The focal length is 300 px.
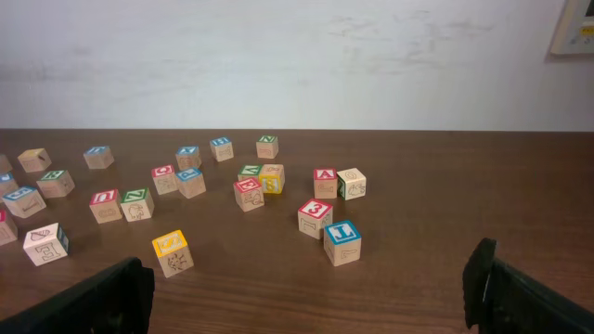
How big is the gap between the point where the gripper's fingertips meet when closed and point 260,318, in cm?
20.0

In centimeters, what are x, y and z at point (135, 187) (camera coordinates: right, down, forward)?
(-24.6, 3.4, 46.5)

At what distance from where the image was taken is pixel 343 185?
0.402 metres

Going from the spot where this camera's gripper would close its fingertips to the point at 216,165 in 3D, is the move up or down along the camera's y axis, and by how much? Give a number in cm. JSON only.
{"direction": "up", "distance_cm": 3.6}

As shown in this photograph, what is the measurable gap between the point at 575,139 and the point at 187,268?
66.6 centimetres

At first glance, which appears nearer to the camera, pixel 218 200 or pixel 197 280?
pixel 197 280

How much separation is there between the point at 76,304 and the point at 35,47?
0.791 metres

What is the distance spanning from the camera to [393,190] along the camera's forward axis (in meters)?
0.425

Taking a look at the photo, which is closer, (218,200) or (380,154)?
(218,200)

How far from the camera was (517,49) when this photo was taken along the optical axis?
50.5 cm

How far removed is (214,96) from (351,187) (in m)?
0.368

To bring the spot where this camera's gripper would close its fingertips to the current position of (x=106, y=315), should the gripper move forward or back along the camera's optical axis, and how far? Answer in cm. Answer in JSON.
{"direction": "back", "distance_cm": 2.4}

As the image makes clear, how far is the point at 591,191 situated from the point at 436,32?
0.323 meters

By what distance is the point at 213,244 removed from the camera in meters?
0.351

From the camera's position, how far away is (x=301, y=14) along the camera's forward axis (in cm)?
52.3

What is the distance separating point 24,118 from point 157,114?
34.8 cm

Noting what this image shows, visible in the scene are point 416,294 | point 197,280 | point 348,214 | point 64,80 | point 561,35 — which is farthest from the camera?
point 64,80

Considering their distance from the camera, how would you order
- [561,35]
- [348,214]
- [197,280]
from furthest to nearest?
[561,35] → [348,214] → [197,280]

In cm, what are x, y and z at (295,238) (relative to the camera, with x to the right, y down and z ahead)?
(0.1, 8.5, 35.1)

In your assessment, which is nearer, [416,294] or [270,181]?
[416,294]

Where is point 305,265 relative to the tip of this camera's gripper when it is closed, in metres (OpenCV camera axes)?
(0.012, 0.070, 0.220)

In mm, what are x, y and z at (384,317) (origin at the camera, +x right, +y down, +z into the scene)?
(78, 132, 260)

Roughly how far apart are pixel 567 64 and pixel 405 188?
377mm

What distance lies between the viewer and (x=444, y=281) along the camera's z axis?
11.39 inches

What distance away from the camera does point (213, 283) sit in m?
0.301

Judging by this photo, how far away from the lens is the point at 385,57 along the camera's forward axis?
0.539 meters

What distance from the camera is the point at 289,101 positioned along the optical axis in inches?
23.83
